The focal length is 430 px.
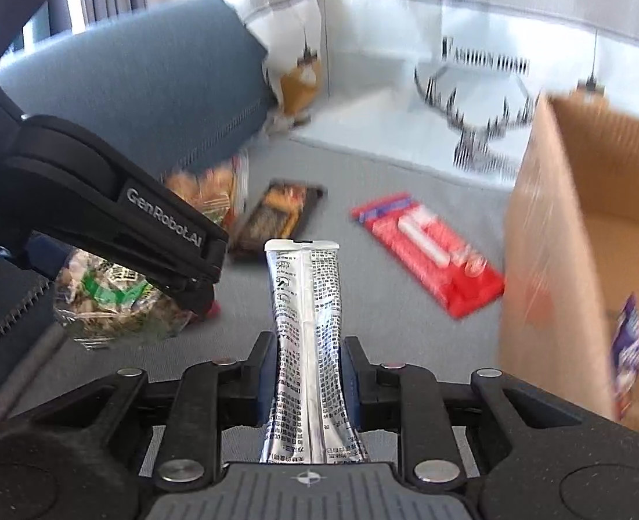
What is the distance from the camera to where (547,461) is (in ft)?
0.184

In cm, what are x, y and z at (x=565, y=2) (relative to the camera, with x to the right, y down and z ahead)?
(33.2, -34.0, 43.5)

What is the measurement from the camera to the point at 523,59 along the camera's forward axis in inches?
19.44

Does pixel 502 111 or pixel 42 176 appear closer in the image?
pixel 42 176

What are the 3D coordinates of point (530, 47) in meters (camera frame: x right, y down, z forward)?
(0.286, -0.283, 0.483)

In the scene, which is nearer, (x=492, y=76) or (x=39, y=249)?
(x=39, y=249)

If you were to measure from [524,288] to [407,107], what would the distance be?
38.5cm

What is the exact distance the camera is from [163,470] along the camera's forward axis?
0.057 meters

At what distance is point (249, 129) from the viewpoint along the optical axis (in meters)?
0.517

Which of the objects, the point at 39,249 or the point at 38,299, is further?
the point at 38,299

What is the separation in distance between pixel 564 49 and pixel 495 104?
132mm

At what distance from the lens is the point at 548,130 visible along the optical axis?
243 millimetres

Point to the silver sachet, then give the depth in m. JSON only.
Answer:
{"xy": [306, 319], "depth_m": 0.125}

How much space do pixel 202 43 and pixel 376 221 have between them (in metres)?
0.255

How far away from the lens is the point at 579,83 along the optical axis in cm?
47.5

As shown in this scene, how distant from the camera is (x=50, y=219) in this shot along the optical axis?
0.365ft

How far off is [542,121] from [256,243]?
0.765 ft

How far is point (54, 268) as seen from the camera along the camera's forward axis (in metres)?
0.204
